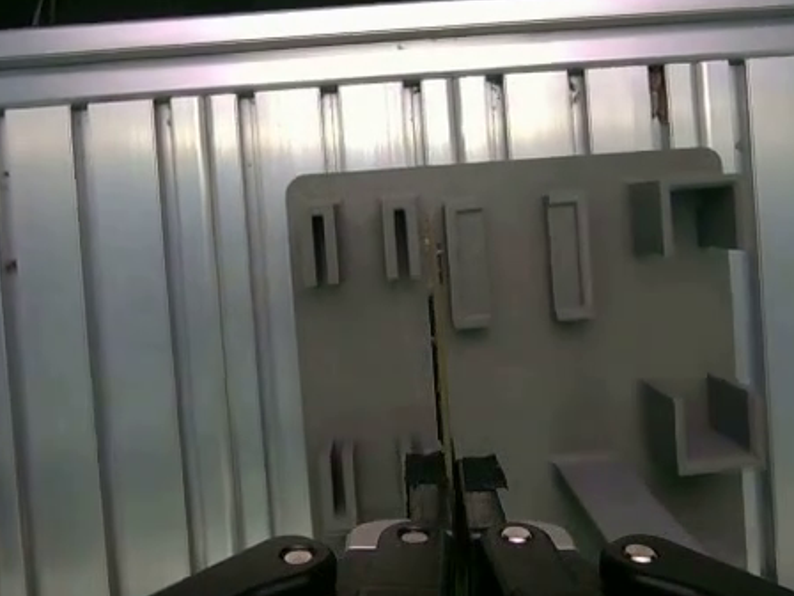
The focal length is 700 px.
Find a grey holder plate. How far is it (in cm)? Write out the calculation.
Pixel: (607, 368)
Edges: (304, 381), (732, 352)
Size in the image = √((732 - 304)² + (381 - 352)²) = 429 px
Real size ≈ 20.4 cm
Distance = focal length × real size / size in the image = 700 × 20.4 / 429 = 33.3 cm
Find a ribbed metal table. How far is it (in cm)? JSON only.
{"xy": [110, 368], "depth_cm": 33.5}
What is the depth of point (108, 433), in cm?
33.5
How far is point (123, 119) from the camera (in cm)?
33.4
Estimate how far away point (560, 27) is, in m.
0.339
